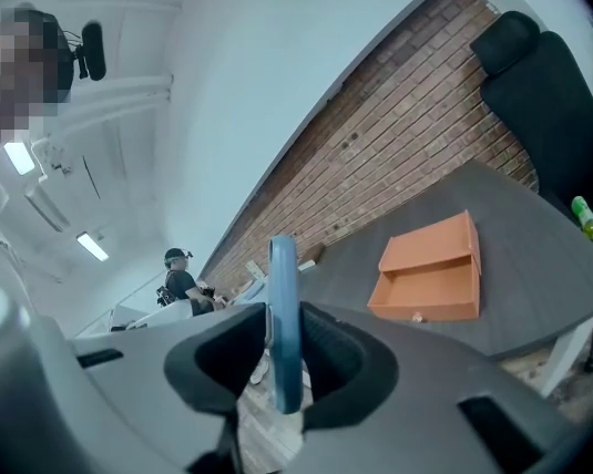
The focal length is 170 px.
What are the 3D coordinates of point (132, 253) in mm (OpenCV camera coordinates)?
(-3874, 467, 2926)

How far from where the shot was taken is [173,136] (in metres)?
1.256

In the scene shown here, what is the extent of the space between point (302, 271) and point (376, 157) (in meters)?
0.833

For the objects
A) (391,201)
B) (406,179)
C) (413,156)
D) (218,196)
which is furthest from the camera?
(218,196)

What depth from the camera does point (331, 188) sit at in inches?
38.19

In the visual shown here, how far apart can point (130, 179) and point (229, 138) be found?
6.978ft

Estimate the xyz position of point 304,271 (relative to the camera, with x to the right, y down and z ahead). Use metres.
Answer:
(0.053, 0.235, 1.116)

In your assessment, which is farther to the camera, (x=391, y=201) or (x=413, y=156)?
(x=391, y=201)

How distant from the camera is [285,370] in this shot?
0.289 feet

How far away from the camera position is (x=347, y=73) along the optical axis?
528mm

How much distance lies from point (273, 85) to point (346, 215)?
845mm

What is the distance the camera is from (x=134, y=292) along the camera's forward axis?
2803 mm

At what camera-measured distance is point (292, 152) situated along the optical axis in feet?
3.141

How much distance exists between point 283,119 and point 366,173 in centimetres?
52.3

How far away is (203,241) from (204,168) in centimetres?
118.3

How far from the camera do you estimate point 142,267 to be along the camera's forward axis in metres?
3.054

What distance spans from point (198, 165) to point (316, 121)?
1.115 m

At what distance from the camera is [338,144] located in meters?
0.806

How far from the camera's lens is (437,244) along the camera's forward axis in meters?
0.337

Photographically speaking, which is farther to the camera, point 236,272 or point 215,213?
point 236,272

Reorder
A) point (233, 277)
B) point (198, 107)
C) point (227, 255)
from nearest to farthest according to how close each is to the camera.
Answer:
point (198, 107) < point (227, 255) < point (233, 277)

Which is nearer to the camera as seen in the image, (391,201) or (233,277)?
(391,201)

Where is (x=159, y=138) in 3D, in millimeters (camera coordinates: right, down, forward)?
(-1643, -1164, 1421)
